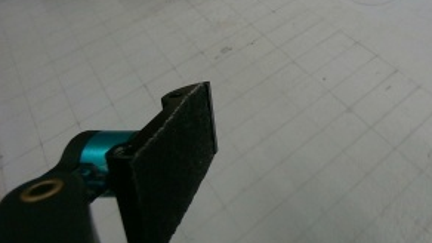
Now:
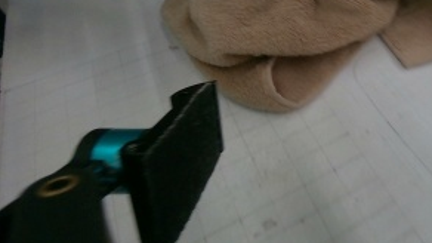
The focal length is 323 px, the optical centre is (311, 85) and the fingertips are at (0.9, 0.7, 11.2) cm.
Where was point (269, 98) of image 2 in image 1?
out of view
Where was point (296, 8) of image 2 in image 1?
out of view
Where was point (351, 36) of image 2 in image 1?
out of view
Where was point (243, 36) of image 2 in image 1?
out of view
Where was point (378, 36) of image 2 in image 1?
out of view
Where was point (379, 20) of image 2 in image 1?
out of view
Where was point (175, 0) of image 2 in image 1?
out of view
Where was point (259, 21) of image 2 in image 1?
out of view
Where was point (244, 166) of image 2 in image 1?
[200, 23]
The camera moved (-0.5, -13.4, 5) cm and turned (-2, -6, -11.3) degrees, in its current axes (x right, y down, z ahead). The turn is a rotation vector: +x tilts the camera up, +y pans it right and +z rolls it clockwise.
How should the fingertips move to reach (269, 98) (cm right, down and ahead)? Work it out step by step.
Match in image 1: out of view, so can't triangulate
Depth by eye ≈ 24.2 cm
Right of the camera = (x - centre x) * depth / focal length = (269 - 311) * 24.2 / 323 = -3.1 cm
Down from the camera = (y - centre y) * depth / focal length = (98 - 85) * 24.2 / 323 = 1.0 cm
Offset = (right, down, depth) - fingertips = (-3.1, 1.0, 24.2) - (0.9, 0.7, 11.2) = (-4.0, 0.3, 13.0) cm
Between the fingers? no
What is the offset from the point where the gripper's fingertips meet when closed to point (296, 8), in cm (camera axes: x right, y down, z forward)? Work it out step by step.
Match in image 1: out of view, so can't triangulate
Depth by eye ≈ 24.3 cm
Right of the camera = (x - centre x) * depth / focal length = (296 - 311) * 24.3 / 323 = -1.1 cm
Down from the camera = (y - centre y) * depth / focal length = (8 - 85) * 24.3 / 323 = -5.8 cm
Offset = (right, down, depth) - fingertips = (-1.1, -5.8, 24.3) - (0.9, 0.7, 11.2) = (-2.0, -6.5, 13.1) cm
Between the fingers? no
